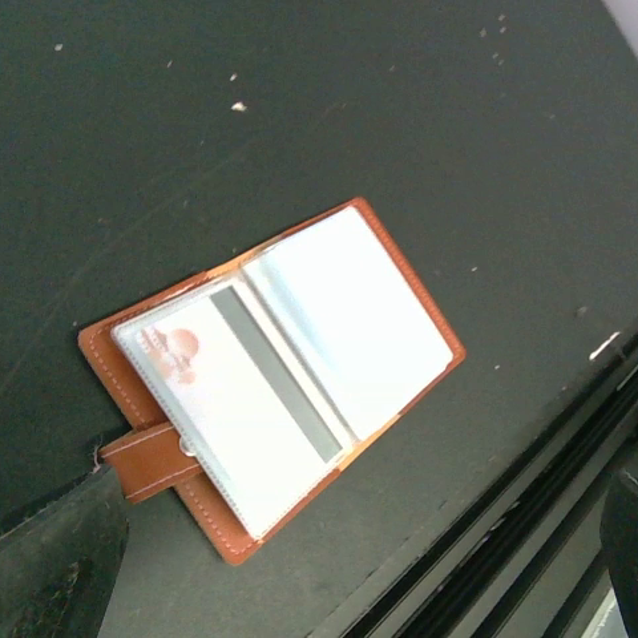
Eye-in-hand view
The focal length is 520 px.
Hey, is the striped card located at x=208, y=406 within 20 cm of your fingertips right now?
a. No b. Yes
b
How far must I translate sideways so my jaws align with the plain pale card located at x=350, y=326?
left by 0.8 cm
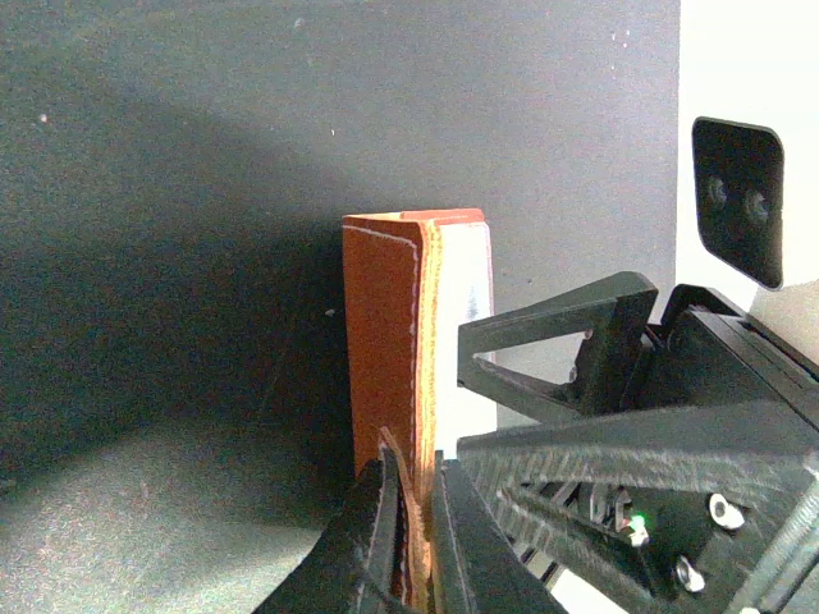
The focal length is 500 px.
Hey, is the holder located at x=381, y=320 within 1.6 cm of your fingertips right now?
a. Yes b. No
b
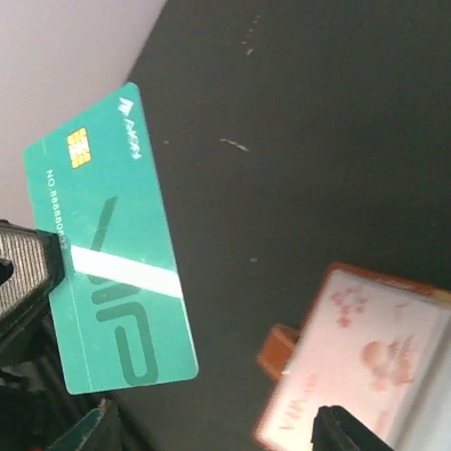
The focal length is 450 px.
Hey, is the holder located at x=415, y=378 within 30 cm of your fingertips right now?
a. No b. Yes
b
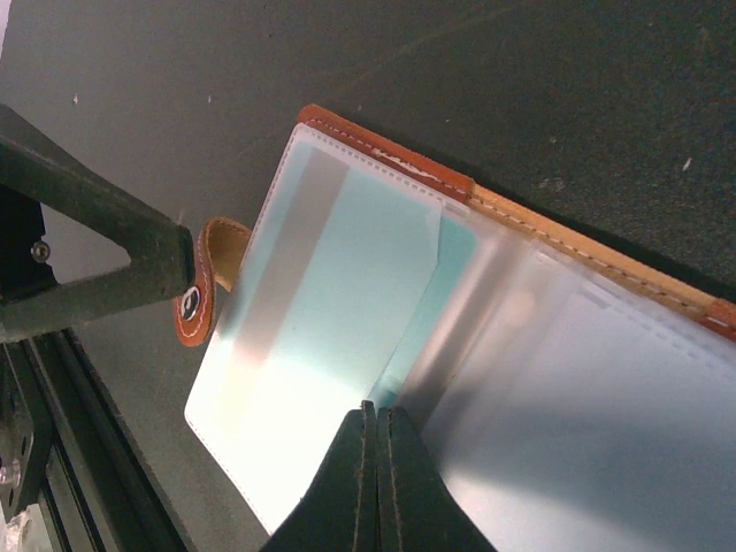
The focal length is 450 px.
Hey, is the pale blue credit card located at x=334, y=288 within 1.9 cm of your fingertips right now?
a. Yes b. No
b
